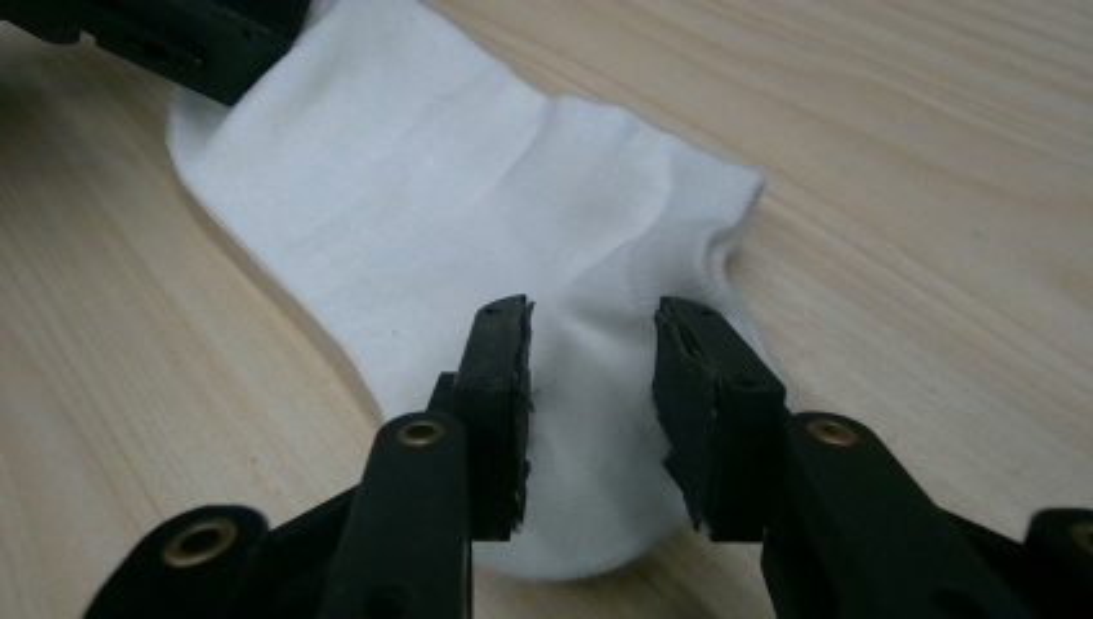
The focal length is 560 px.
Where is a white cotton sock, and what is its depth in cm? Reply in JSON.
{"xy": [424, 189], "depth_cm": 13.5}
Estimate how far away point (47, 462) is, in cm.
12.6
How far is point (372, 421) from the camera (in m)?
0.11
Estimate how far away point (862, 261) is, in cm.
12.3
